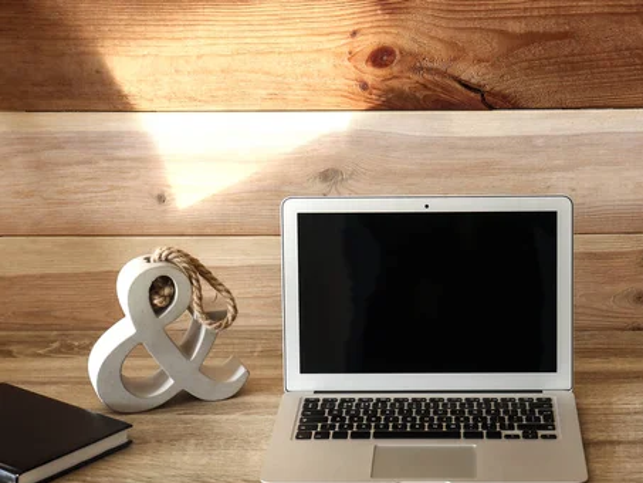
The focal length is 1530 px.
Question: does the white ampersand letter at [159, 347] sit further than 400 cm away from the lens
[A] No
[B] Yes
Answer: A

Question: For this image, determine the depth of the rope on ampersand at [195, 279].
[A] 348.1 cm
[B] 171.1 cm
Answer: B

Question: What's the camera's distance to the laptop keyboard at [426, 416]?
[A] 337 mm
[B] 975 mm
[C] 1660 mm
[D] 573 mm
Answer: C

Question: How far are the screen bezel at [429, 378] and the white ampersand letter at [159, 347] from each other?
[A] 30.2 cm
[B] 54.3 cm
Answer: A

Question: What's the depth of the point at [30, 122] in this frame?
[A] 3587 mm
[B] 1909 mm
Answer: B

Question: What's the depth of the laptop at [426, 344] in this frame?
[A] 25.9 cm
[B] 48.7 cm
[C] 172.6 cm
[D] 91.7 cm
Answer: C

